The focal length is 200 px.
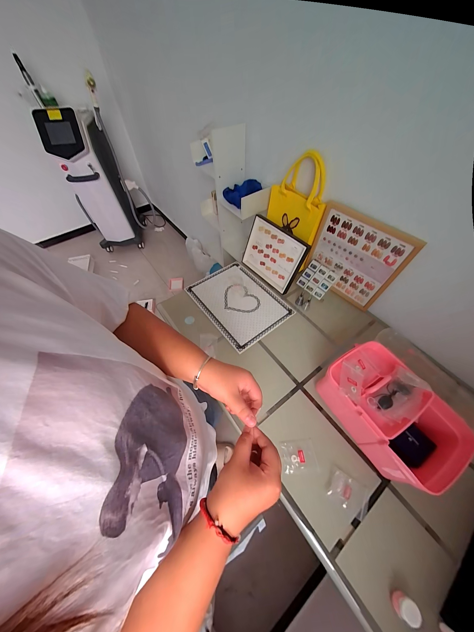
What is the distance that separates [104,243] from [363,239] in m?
2.175

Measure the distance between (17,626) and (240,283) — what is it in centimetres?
85.3

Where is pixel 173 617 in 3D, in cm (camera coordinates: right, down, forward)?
(-6.6, 31.3, 20.9)

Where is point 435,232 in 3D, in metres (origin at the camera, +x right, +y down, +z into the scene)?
(0.701, -0.293, 0.705)

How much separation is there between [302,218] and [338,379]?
0.599 metres

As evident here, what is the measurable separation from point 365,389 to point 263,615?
43.22 inches

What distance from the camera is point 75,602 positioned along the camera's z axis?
126 mm

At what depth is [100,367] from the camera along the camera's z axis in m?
0.202

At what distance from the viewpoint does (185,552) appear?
236 millimetres

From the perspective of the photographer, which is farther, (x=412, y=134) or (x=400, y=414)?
(x=412, y=134)

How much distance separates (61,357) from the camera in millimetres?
179

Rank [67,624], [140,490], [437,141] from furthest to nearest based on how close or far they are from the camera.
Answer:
1. [437,141]
2. [140,490]
3. [67,624]

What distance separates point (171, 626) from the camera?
8.10 inches

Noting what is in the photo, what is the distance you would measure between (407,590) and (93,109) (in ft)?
9.155

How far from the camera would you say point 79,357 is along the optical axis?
192 millimetres

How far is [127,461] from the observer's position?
185 millimetres

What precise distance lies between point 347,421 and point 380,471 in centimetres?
13.3

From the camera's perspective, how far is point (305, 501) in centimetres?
49.1

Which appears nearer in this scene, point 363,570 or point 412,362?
point 363,570

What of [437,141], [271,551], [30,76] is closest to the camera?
[437,141]

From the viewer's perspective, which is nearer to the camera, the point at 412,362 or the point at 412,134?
the point at 412,134

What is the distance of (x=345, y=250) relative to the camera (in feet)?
2.429

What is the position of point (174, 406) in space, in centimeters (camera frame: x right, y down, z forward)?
(-9.4, 13.6, 30.1)
